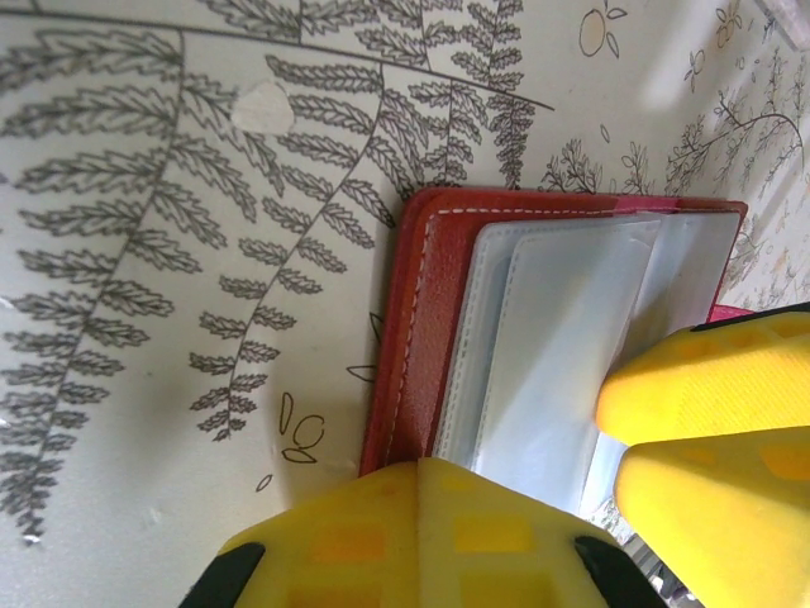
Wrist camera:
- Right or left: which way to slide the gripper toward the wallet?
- Right
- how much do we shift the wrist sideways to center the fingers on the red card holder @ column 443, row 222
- Right: 0.3 cm
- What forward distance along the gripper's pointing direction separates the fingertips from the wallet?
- 1.8 cm
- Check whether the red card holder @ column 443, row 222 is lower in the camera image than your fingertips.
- No
